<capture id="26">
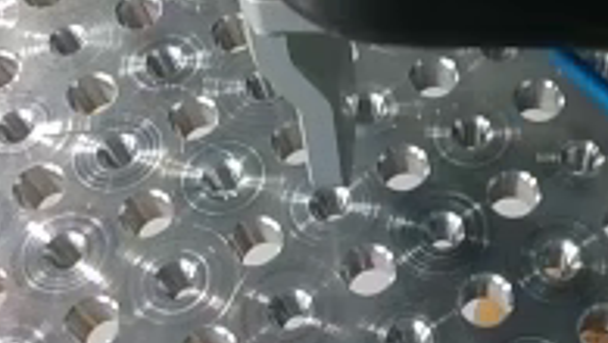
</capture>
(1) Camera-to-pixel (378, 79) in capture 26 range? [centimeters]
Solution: 17.8
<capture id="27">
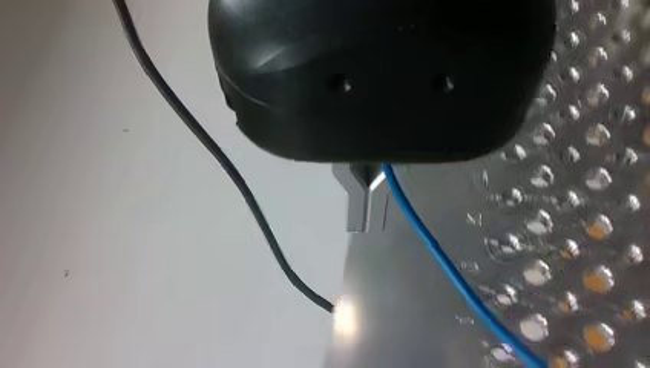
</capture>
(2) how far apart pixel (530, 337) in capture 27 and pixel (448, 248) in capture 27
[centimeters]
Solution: 4.3
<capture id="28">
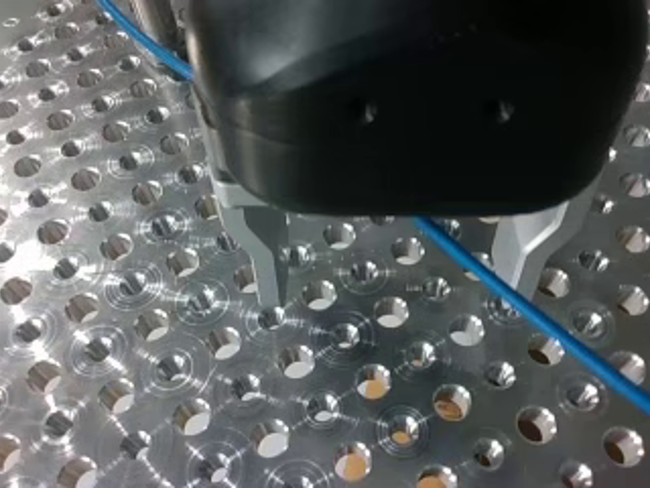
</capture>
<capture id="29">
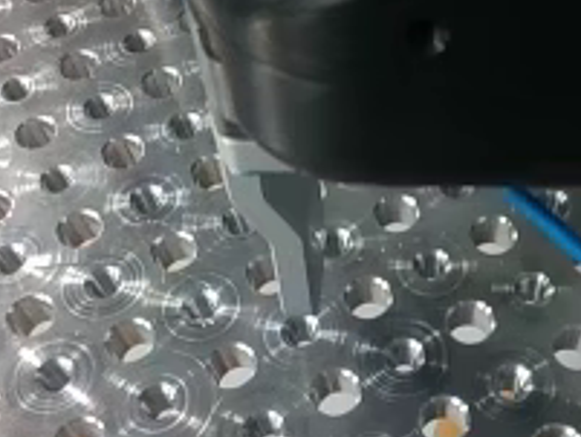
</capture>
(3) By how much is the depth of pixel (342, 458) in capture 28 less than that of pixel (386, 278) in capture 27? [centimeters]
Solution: 4.1
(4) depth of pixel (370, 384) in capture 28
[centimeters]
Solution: 15.4
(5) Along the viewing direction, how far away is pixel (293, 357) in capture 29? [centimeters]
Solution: 16.3
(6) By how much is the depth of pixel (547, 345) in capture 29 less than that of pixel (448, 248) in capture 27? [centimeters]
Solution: 2.8
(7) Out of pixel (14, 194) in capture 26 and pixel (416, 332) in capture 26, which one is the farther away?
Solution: pixel (14, 194) in capture 26
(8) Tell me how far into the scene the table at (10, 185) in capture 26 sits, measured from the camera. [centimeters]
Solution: 17.8
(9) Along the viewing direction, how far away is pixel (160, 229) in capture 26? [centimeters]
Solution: 17.0
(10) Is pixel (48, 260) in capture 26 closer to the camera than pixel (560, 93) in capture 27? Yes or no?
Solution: yes
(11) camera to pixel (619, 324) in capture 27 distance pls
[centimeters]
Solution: 15.7
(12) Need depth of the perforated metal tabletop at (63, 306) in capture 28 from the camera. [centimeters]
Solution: 17.1
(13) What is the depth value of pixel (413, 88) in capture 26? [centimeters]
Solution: 17.6
